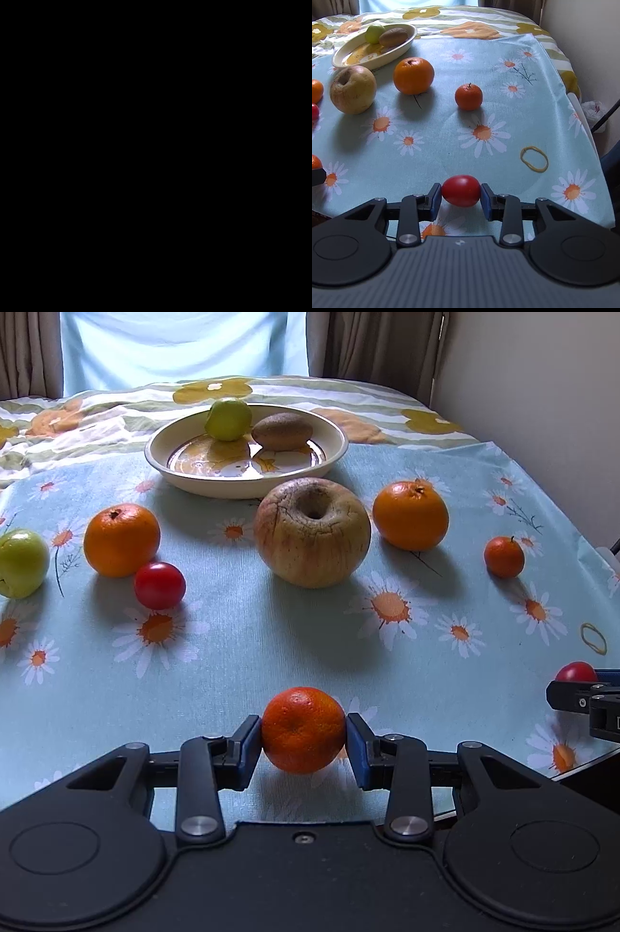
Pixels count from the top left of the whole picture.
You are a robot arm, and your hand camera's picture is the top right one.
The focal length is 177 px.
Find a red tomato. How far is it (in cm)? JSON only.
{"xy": [461, 190], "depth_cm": 13.1}
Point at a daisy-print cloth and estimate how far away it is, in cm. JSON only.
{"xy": [457, 132], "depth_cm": 21.3}
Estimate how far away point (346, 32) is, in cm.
88.1
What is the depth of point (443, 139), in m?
0.21
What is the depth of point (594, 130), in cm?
47.8
